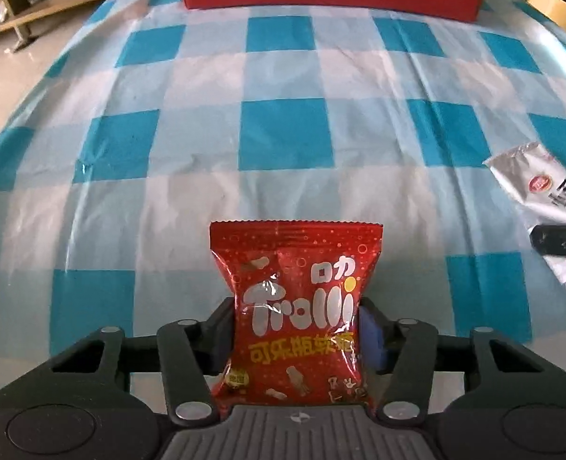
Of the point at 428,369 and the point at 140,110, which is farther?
the point at 140,110

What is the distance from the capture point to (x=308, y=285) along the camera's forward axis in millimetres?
145

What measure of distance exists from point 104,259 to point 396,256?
15.5 centimetres

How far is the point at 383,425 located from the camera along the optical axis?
0.056m

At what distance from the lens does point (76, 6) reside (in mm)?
841

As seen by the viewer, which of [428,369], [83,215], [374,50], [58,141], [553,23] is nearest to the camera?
[428,369]

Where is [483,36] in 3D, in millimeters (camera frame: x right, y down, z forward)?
(189, -184, 258)

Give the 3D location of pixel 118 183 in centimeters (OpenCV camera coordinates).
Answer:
(-9.8, -2.7, 19.2)

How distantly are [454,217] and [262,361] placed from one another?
0.425 feet

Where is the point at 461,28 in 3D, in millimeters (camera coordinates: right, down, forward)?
(168, -192, 263)

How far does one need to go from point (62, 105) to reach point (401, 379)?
28.2cm

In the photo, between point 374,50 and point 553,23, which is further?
point 553,23

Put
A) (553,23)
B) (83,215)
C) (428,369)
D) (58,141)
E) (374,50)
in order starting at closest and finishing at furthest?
(428,369), (83,215), (58,141), (374,50), (553,23)

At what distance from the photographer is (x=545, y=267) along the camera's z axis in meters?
0.170

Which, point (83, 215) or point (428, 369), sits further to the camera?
point (83, 215)

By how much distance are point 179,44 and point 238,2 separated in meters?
0.073

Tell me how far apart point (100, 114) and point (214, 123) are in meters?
0.089

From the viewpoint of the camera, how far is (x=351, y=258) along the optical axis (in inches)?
5.83

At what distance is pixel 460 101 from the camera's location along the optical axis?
0.715 ft

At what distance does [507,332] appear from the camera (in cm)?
15.7

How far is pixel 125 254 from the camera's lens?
0.576 feet

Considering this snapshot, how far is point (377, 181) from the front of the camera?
191 mm

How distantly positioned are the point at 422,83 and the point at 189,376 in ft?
0.784
